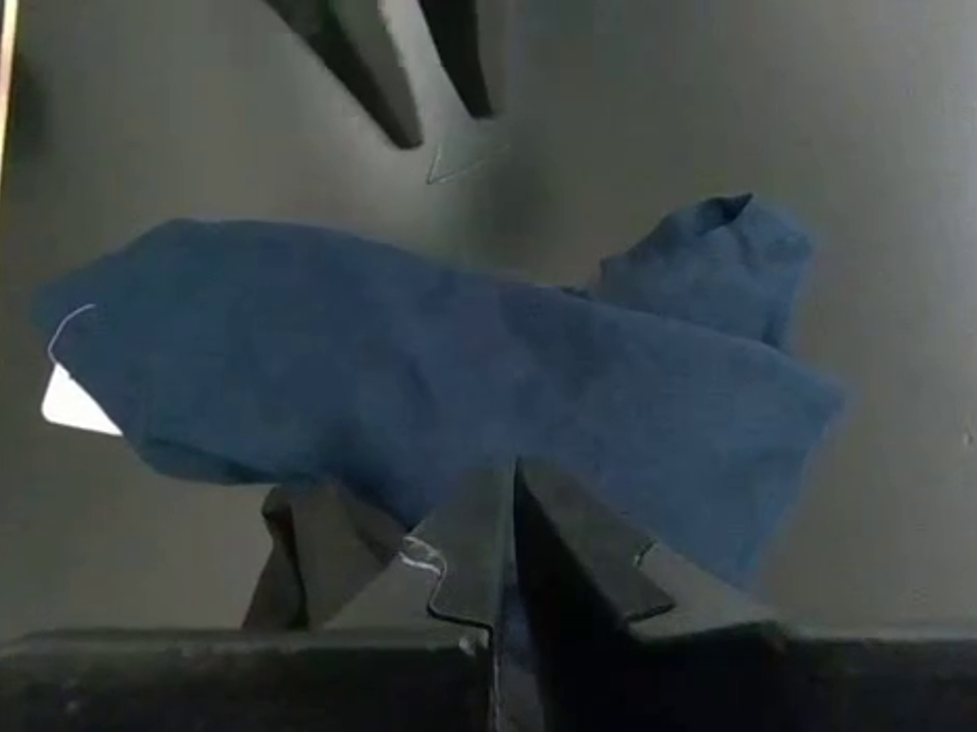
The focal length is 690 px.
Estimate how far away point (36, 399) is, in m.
0.263
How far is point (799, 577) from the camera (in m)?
0.232
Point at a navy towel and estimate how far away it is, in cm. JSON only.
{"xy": [416, 359], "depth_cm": 22.0}
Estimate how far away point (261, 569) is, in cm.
24.1
